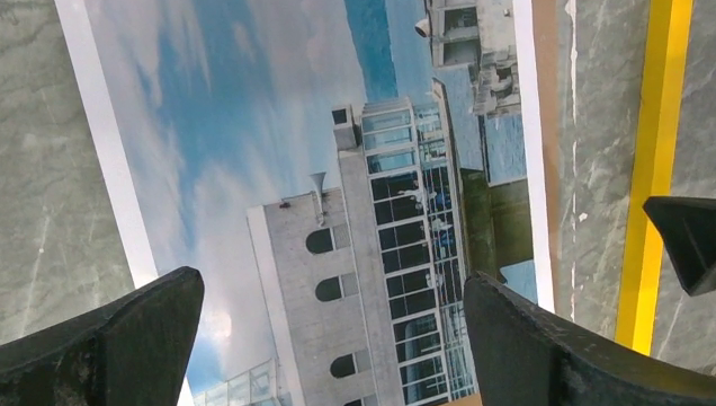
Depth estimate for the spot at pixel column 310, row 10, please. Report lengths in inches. 11.9
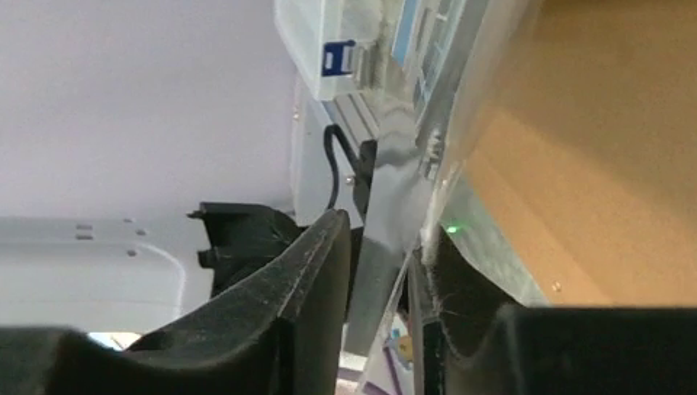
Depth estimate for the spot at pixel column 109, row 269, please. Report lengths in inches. 14.1
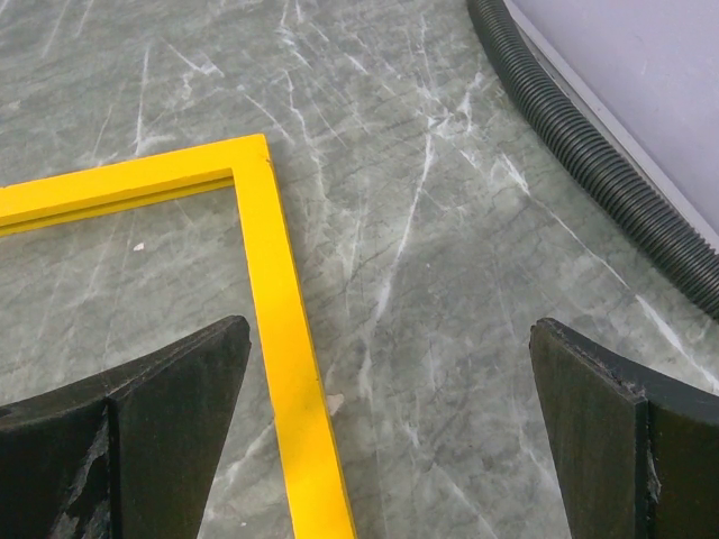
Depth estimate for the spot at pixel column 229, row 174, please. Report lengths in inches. 10.5
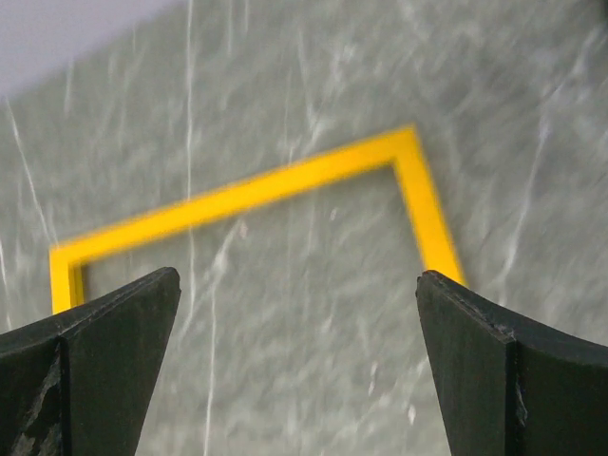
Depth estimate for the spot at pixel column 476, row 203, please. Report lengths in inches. 11.6
